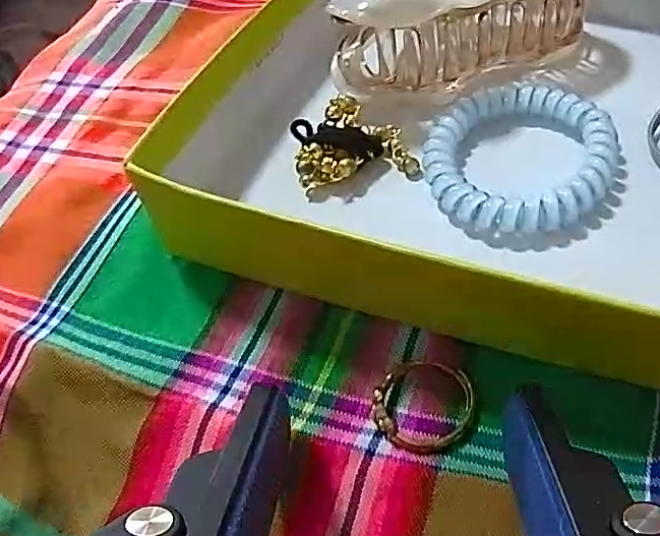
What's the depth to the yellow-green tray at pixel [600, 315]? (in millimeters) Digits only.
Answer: 105
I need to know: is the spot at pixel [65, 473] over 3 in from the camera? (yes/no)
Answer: yes
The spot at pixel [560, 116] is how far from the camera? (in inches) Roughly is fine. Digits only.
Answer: 7
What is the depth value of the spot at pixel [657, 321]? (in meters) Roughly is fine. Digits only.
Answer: 0.10
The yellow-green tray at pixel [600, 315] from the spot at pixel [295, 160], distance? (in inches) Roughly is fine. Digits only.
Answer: 4
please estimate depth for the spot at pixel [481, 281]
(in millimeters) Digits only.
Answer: 113
